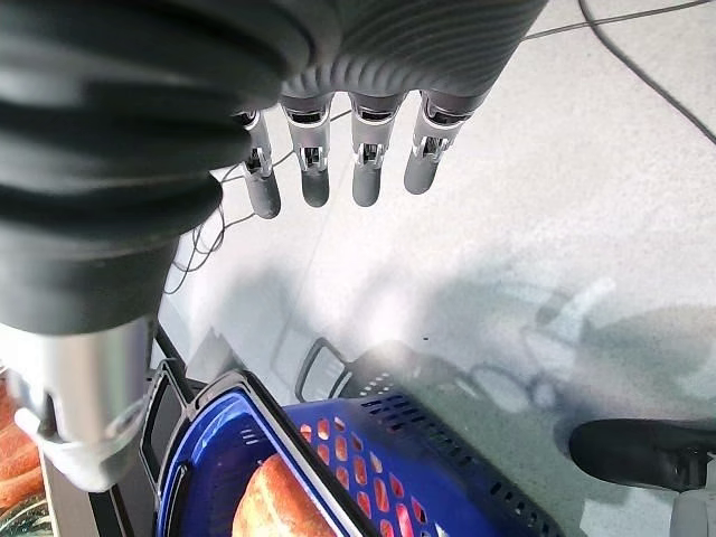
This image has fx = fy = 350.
Question: Compute the depth of the point at column 512, row 19 in camera coordinates. Use cm.
Answer: 7 centimetres.

Question: Does the point at column 554, row 388 fall at a range of less than 90 centimetres from the camera? Return a boolean.
Answer: True

Question: Compare the point at column 691, row 444 with the point at column 443, row 94: which one is closer to the camera?
Answer: The point at column 443, row 94.

Question: If I'm looking through this camera, how far away is the point at column 367, row 316 in cm?
Answer: 76 centimetres.

Question: How far back from the lens is the point at column 502, row 216 in cm?
Answer: 61 centimetres.

Question: What's the range from the camera to the point at column 573, row 46 in cm?
Answer: 57 centimetres.

